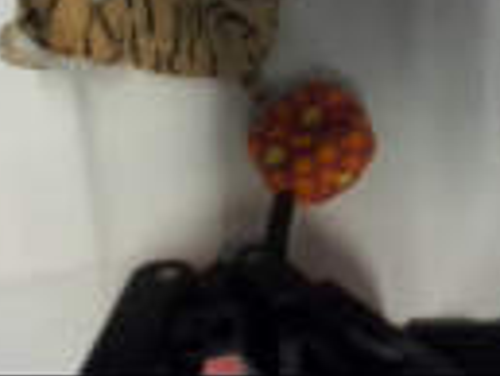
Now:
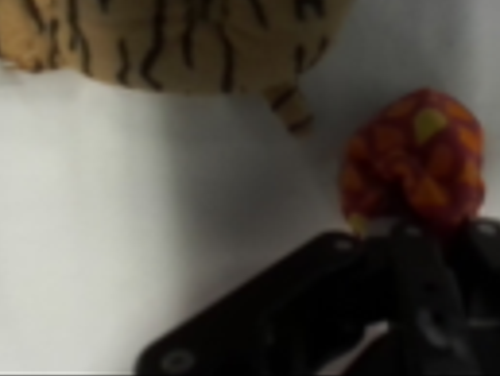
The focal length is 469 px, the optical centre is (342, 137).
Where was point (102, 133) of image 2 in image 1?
[142, 100]
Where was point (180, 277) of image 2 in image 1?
[188, 188]
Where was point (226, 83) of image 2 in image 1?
[213, 71]
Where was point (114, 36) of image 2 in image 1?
[153, 47]
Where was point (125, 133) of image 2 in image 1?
[155, 100]
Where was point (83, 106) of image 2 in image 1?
[130, 84]
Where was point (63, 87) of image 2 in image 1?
[119, 72]
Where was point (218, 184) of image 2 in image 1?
[211, 132]
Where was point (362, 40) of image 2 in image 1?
[298, 44]
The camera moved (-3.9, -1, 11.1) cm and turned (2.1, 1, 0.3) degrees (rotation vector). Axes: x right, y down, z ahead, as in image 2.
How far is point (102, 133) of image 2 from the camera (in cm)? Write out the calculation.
Same point in image 1: (142, 100)
Lens distortion: small
Without the rotation = (142, 100) rotated by (-2.1, -1, -0.3) degrees = (133, 118)
Disparity in x = 133 - 102 = 31 px
Pixels from centre = 133 - 342 = -209 px
Depth = (focal length * move right - pixels from centre * move ahead) / disparity = (469 * (-3.9) - (-209) * 11.1) / 31 = (-1829.1 - (-2319.9)) / 31 = 490.8 / 31 = 15.8 cm
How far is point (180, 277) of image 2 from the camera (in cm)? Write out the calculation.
Same point in image 1: (188, 188)
Lens distortion: small
Without the rotation = (188, 188) rotated by (-2.1, -1, -0.3) degrees = (178, 207)
Disparity in y = 207 - 277 = -70 px
Pixels from centre = 207 - 137 = 70 px
Depth = (focal length * move down - pixels from centre * move ahead) / disparity = (469 * (-1) - 70 * 11.1) / (-70) = (-469 - 777) / (-70) = -1246 / (-70) = 17.8 cm
